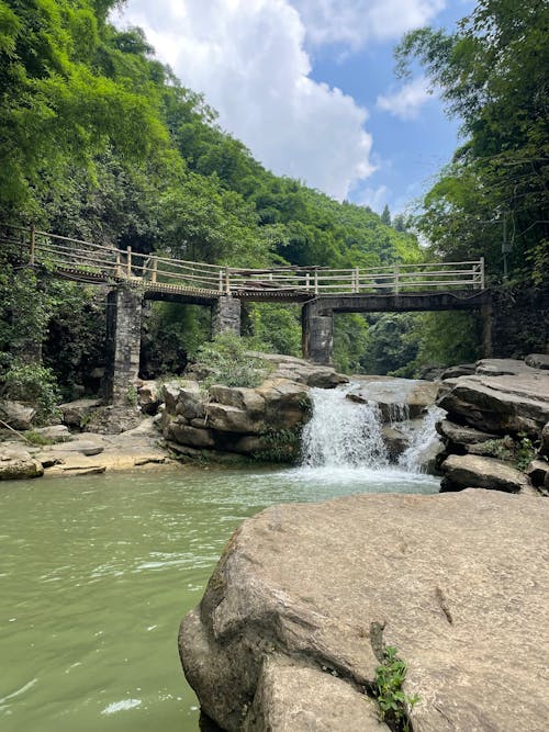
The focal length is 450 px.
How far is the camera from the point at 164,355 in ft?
68.3

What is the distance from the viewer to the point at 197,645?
1980mm

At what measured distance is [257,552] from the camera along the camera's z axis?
218 centimetres

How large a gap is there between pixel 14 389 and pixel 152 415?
16.1 feet

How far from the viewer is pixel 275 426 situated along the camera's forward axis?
38.2ft

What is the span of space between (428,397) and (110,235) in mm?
19963

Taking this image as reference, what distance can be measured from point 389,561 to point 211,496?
5693mm

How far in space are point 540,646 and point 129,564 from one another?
3.54m

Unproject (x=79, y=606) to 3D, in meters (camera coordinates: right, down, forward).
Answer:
(-1.42, 1.75, 3.27)

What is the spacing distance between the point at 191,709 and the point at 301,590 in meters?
0.85

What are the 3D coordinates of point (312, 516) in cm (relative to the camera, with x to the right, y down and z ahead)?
(23, 92, 274)

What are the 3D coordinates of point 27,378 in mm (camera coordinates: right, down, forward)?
(-6847, 335, 12461)

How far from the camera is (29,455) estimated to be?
9.38 meters

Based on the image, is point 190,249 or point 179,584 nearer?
point 179,584

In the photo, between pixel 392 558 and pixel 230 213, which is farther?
pixel 230 213

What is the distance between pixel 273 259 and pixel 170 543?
29.2 m

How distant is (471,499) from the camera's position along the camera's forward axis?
3.19 meters

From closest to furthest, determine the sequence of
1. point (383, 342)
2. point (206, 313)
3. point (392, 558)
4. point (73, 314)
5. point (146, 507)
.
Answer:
point (392, 558), point (146, 507), point (73, 314), point (206, 313), point (383, 342)

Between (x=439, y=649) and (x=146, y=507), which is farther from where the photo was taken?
(x=146, y=507)

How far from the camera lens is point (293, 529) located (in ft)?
8.22

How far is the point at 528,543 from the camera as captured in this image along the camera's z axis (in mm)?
2420

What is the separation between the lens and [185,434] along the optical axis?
11711 mm

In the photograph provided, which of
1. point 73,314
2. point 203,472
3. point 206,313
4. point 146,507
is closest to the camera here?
point 146,507
